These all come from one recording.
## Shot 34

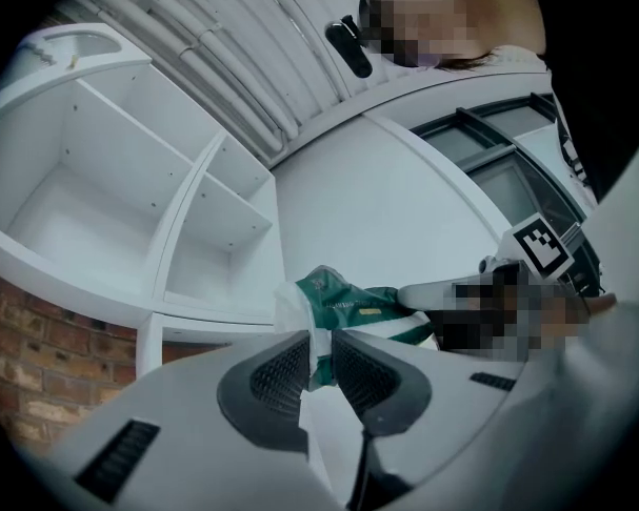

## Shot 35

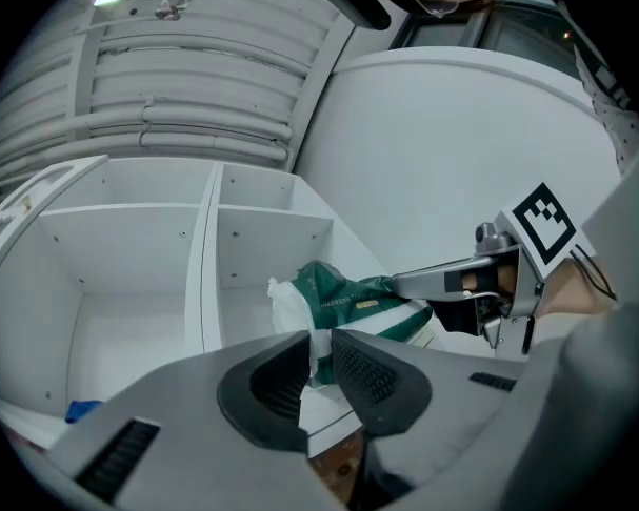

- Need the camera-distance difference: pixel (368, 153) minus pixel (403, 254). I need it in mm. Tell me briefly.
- Just about 101 millimetres.
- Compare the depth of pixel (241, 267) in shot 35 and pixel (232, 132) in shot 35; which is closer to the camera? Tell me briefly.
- Looks like pixel (241, 267) in shot 35.
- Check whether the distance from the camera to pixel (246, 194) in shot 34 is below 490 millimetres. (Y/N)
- N
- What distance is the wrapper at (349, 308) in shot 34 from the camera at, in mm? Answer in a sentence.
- Its depth is about 130 millimetres.
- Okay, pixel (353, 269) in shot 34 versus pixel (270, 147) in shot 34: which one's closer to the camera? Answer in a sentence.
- Pretty sure it's pixel (353, 269) in shot 34.
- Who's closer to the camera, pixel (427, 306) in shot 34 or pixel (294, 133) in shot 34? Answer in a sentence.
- The nearer one is pixel (427, 306) in shot 34.
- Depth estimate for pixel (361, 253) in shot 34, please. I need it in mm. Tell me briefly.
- Approximately 703 millimetres.
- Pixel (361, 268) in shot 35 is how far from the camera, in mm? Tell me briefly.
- 323 millimetres from the camera.
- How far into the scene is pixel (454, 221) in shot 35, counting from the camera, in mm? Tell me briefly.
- Maybe 421 millimetres.
